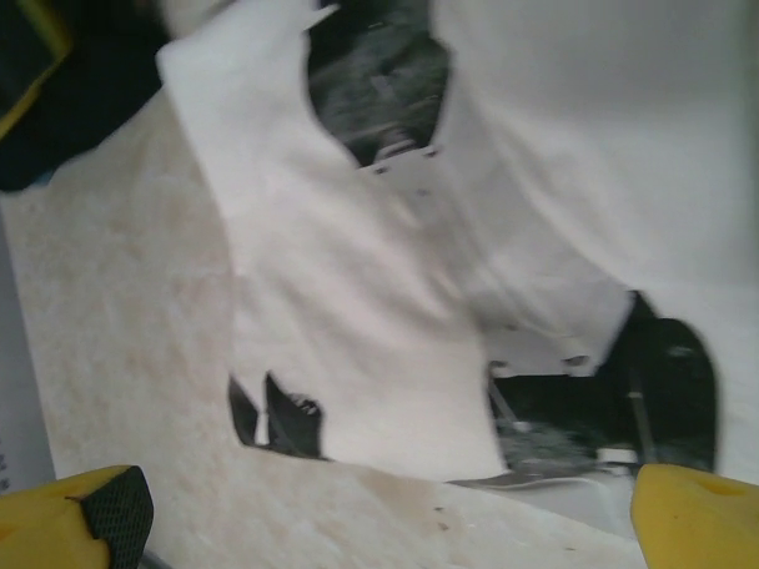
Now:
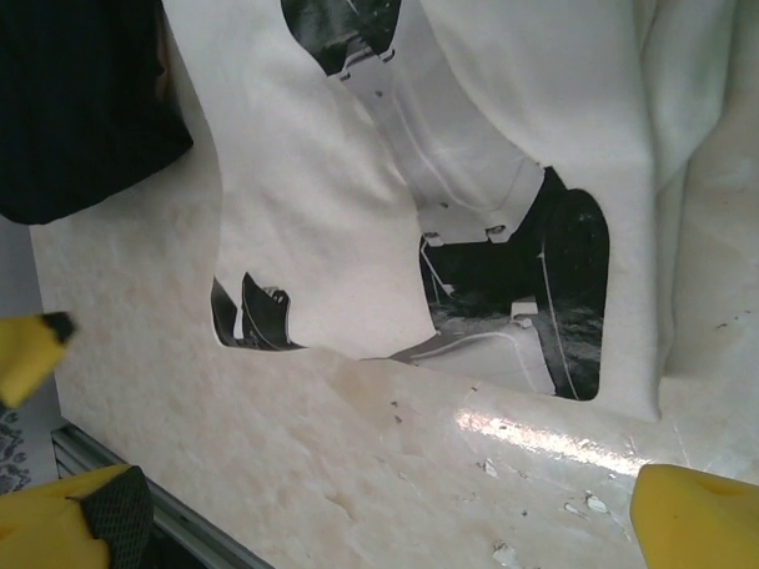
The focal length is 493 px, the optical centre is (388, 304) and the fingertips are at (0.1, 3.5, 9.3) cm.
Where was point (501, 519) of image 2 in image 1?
out of view
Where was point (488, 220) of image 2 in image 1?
[565, 348]
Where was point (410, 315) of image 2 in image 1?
[475, 451]
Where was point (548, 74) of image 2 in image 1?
[641, 192]
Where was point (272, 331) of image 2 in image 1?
[304, 442]
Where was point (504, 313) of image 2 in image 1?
[591, 458]
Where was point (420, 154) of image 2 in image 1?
[477, 265]
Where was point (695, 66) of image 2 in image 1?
out of view
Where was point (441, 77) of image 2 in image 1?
[500, 182]
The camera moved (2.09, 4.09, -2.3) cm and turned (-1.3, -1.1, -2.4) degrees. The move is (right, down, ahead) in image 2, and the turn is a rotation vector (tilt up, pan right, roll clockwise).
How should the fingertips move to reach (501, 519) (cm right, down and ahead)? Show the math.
Match in image 1: out of view, so can't triangulate
Depth by eye ≈ 22.5 cm
Right of the camera = (x − centre x) × depth / focal length = (501 − 388) × 22.5 / 493 = 5.2 cm
Down from the camera = (y − centre y) × depth / focal length = (519 − 304) × 22.5 / 493 = 9.8 cm
From the fingertips = (right, down, depth) − fingertips = (5.2, 9.8, 22.5) − (0.1, 3.5, 9.3) = (5.1, 6.3, 13.2) cm
Between the fingers? no
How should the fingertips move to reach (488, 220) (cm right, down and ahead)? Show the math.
Match in image 1: (565, 348)
Lens distortion: small
Corrected for the turn = (565, 348) rotated by (1.3, 1.1, 2.4) degrees = (574, 345)
Shift in y = 345 − 220 = 125 px
Pixels from centre = 345 − 304 = 41 px
Depth = (focal length × move down − pixels from centre × move ahead) / shift = (493 × 4.09 − 41 × (-2.3)) / 125 = (2016.37 − (-94.3)) / 125 = 2110.67 / 125 = 16.9 cm
Right of the camera = (x − centre x) × depth / focal length = (488 − 388) × 16.9 / 493 = 3.4 cm
Down from the camera = (y − centre y) × depth / focal length = (220 − 304) × 16.9 / 493 = -2.9 cm
From the fingertips = (right, down, depth) − fingertips = (3.4, -2.9, 16.9) − (0.1, 3.5, 9.3) = (3.3, -6.4, 7.6) cm
Between the fingers? no
